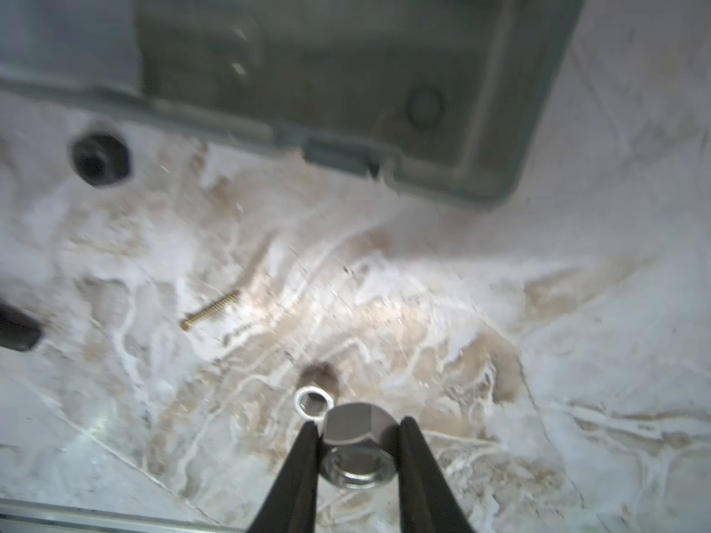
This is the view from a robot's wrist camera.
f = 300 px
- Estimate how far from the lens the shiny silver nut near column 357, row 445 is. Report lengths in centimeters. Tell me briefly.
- The shiny silver nut near column 357, row 445 lies at roughly 8.2 cm from the camera.
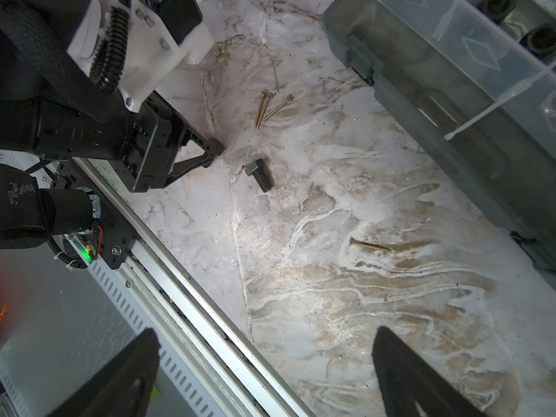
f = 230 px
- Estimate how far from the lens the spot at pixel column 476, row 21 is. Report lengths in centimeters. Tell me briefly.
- The spot at pixel column 476, row 21 lies at roughly 16.9 cm from the camera.
